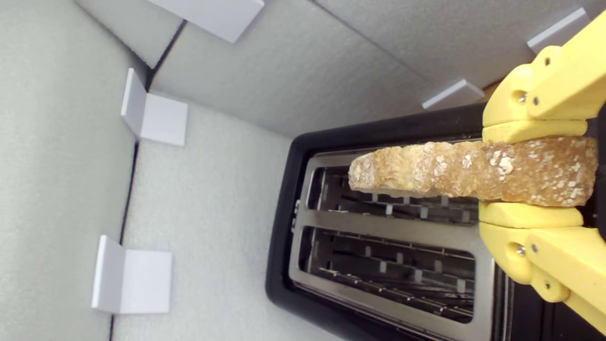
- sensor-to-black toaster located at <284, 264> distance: 53 cm
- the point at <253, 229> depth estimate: 58 cm
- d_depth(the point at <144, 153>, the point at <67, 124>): 13 cm
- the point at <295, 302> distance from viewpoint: 49 cm
